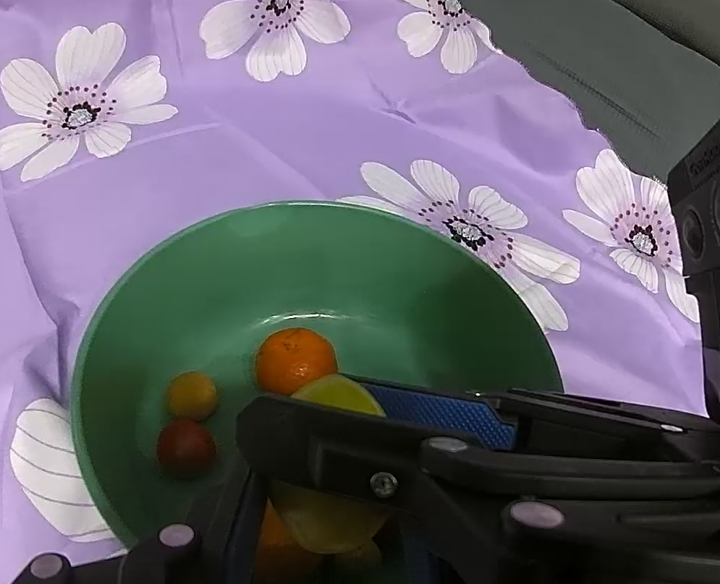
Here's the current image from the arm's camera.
> how far away is point column 213, row 456 from the camera in this shot
[cm]
It's about 19.1 centimetres away.
> Could you estimate how far point column 654, row 127 is from the camera? [cm]
Around 49.8 centimetres.
> From the viewpoint of this shot, is point column 25, row 311 under 10 centimetres away?
no
> depth of point column 26, row 527
[cm]
The camera is 14.2 centimetres from point column 26, row 527.
> Ranking point column 671, row 486 and point column 572, row 100 by distance from the camera, which comes out farther?
Point column 572, row 100 is further.
> the depth at point column 320, row 462? [cm]
Around 8.0 centimetres.
> So how far is point column 25, row 311 from point column 213, row 456? [cm]
Roughly 16.0 centimetres.
> Could you tell me how far apart point column 320, row 462 and point column 671, row 486 really are? [cm]
My estimate is 6.8 centimetres.
